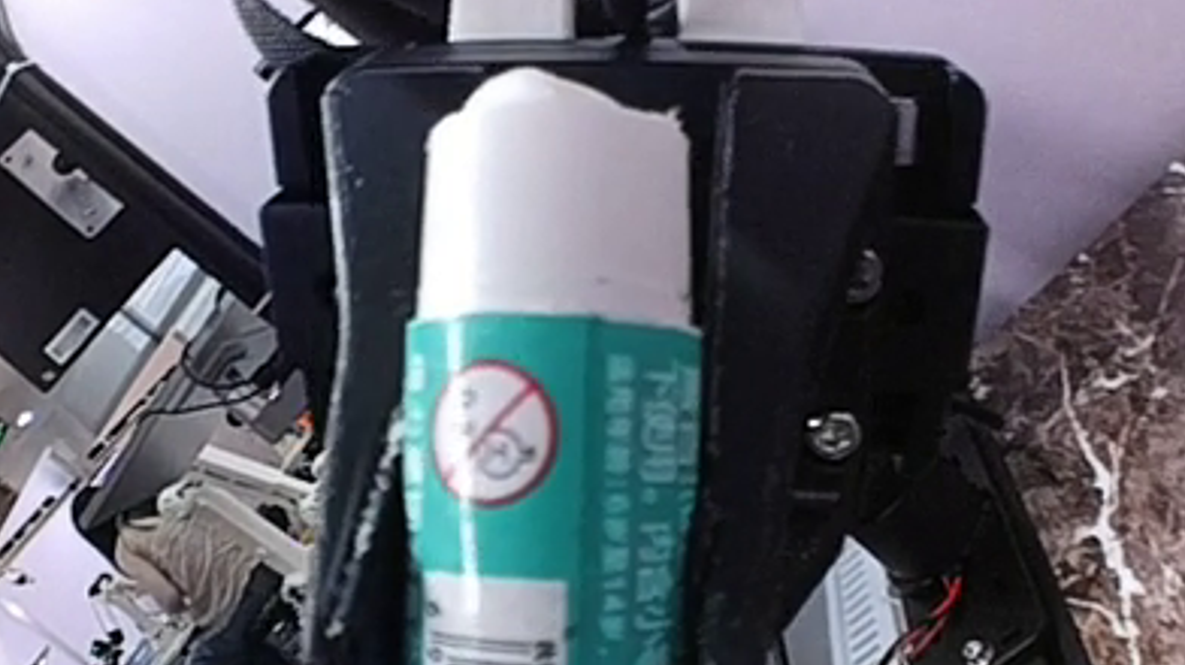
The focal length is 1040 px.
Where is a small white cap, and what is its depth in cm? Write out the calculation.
Pixel: (560, 188)
Opposite edges: (427, 193), (687, 200)
Span in the image = √((687 − 427)² + (200 − 193)²) = 260 px
Actual span ≈ 1.9 cm
Depth = focal length × actual span ÷ span in the image = 1040 × 1.9 ÷ 260 = 7.6 cm
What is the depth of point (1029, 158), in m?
0.585
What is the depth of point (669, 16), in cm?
13.8
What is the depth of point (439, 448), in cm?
7.2
